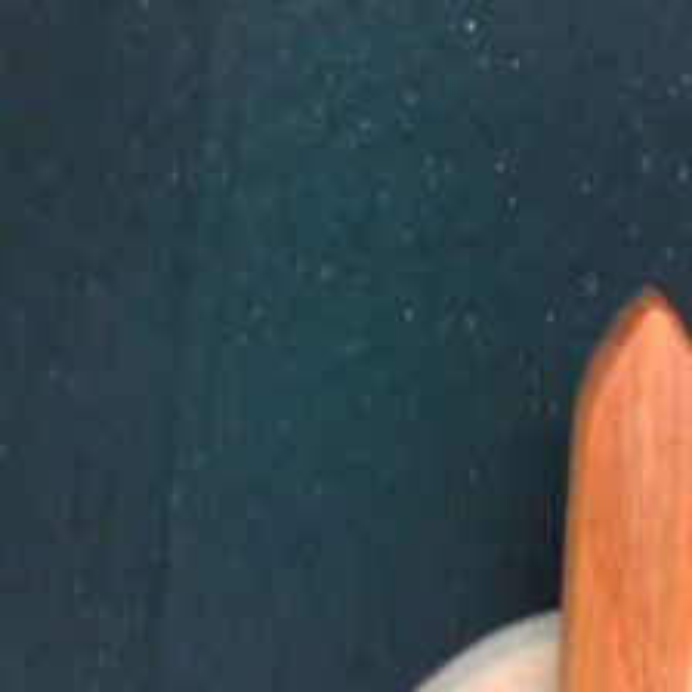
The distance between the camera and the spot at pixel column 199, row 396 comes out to 13cm.
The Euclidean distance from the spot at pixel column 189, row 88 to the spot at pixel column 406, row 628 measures 7cm.
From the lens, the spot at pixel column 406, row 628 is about 13cm away.
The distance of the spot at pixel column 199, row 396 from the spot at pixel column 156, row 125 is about 3cm.
